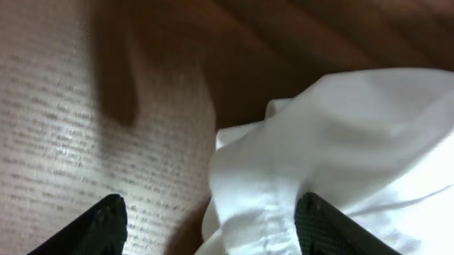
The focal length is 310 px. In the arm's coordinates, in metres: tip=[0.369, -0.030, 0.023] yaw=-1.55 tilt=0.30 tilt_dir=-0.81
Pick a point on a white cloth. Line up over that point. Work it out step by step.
White cloth: at (389, 140)
Spot straight below the gripper: (191, 161)
Error right in the picture ≈ 0.092 m
Error up in the picture ≈ 0.004 m
Picture right, in the arm's axes = (cos(yaw), sin(yaw)) = (cos(-1.55), sin(-1.55)) = (0.021, -1.000)
Picture up, in the arm's axes = (-sin(yaw), cos(yaw)) = (1.000, 0.021)
Move = error right * picture right + error up * picture up = 0.092 * (0.021, -1.000) + 0.004 * (1.000, 0.021) = (0.006, -0.092) m
Goal = tip + move = (0.369, -0.030) + (0.006, -0.092) = (0.375, -0.122) m
Distance to move = sqrt(0.006^2 + (-0.092)^2) = 0.092 m
Lined up before the move (within 0.02 m)? 0.092 >= 0.02, so no
